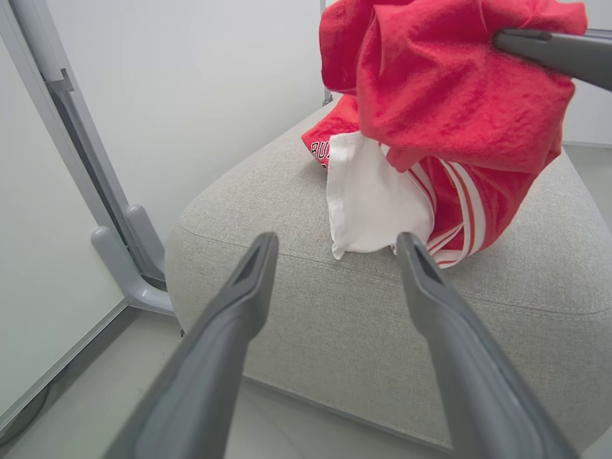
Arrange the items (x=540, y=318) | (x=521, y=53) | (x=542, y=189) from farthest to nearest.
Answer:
(x=542, y=189), (x=540, y=318), (x=521, y=53)

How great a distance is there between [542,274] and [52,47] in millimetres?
710

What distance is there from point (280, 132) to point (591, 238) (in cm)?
99.2

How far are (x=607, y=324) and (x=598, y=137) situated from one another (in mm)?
1372

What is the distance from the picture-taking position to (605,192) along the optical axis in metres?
0.891

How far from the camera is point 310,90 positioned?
126.5 cm

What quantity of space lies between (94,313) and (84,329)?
0.105 feet

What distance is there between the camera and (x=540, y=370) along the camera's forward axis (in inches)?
9.33

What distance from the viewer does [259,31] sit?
2.981ft

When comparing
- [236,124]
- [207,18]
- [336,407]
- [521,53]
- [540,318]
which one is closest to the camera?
[521,53]

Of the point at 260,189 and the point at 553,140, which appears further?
the point at 260,189

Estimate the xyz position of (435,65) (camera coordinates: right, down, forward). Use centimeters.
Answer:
(6.9, -8.9, 15.6)

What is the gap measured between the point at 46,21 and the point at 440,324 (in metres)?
0.662

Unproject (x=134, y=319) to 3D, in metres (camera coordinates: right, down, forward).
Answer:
(-0.375, 0.199, 0.739)

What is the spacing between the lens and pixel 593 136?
3.621 ft

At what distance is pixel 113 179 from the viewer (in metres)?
0.620

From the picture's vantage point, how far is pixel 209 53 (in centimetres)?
75.8

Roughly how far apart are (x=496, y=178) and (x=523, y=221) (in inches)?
6.00

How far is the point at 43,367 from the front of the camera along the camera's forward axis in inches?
22.03

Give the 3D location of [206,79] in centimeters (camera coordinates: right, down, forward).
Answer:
(-23.8, -36.3, 76.7)

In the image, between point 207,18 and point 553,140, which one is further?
point 207,18

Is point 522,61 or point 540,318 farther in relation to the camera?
point 540,318

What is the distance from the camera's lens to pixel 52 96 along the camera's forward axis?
1.663 ft
